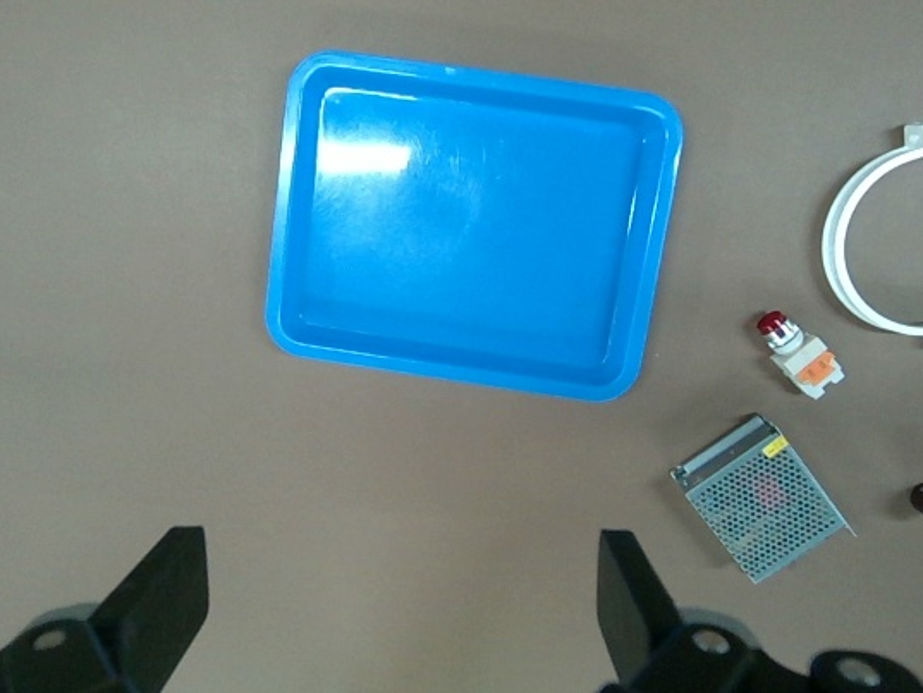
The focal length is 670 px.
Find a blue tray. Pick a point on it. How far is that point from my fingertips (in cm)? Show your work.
Where the fingertips would meet: at (401, 567), depth ≈ 16.4 cm
Blue tray: at (470, 217), depth ≈ 59.8 cm
Ahead = object depth − fingertip depth = 59.8 − 16.4 = 43.4 cm
Right of the fingertips ≈ 3.4 cm
Down from the fingertips ≈ -15.0 cm
Straight-line distance = √(ahead² + right² + down²) = √(43.4² + 3.4² + (-15.0)²) = 46.0 cm
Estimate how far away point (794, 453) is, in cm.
57.7
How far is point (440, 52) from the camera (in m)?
0.578
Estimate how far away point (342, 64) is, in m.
0.551
